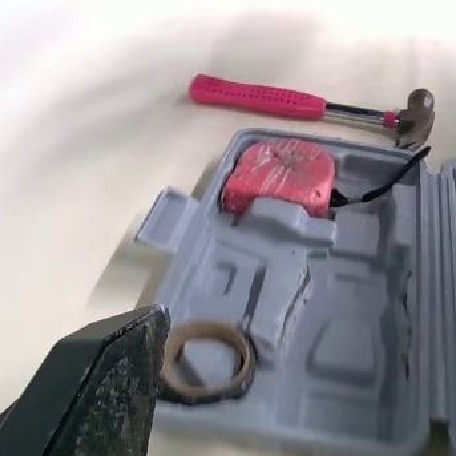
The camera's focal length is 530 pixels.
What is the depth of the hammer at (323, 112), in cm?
38.1
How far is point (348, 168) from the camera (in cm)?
32.7
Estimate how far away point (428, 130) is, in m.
0.363
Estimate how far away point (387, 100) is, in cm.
40.4
